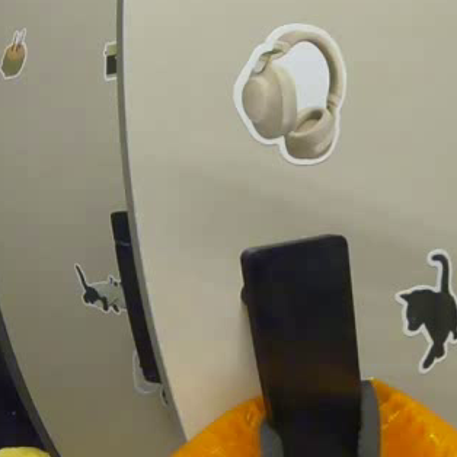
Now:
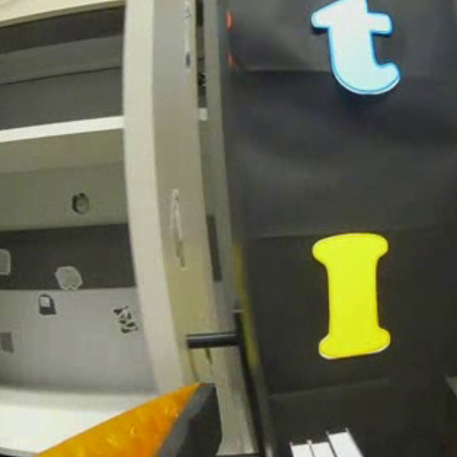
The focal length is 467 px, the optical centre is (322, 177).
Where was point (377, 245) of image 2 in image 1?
out of view
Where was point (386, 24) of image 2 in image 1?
out of view
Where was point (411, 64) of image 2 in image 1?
out of view
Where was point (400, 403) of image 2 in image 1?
out of view
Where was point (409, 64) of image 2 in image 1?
out of view
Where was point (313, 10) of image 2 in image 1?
out of view
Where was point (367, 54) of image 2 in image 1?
out of view
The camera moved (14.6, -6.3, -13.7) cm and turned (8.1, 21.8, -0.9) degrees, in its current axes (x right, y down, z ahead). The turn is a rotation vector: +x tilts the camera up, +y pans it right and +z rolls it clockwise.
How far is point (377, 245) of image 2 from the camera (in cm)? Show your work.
In image 1: out of view, so can't triangulate
Depth ≈ 104.8 cm
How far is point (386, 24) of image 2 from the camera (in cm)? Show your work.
In image 1: out of view, so can't triangulate
Depth ≈ 110.1 cm
